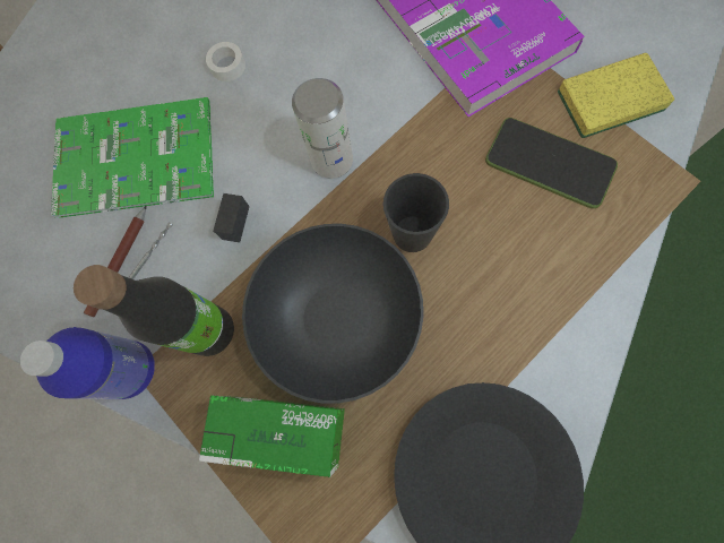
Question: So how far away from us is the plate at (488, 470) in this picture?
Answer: In this image, the depth of the plate at (488, 470) is roughly 51.7cm.

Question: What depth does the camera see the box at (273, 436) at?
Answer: In camera coordinates, the box at (273, 436) has a depth of 47.1cm.

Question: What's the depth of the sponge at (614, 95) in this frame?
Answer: Looking through the camera, the sponge at (614, 95) is about 59.8cm away.

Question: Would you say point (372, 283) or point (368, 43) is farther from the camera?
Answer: When point (372, 283) and point (368, 43) are compared by camera distance, the farther is point (368, 43).

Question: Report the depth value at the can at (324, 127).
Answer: The estimated depth of the can at (324, 127) from the camera is 50.2cm.

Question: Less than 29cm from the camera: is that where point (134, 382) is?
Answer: no

